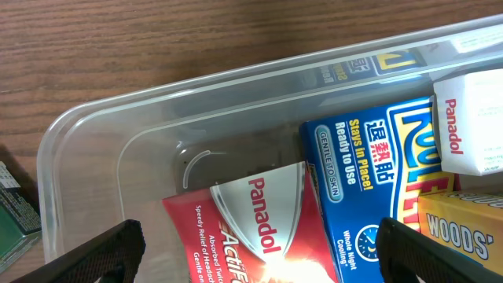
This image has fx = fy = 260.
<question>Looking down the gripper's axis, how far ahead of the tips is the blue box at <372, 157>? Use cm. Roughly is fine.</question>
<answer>6</answer>
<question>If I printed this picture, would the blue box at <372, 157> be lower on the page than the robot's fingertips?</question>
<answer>no</answer>
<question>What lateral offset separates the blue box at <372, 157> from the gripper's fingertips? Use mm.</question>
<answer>right: 70</answer>
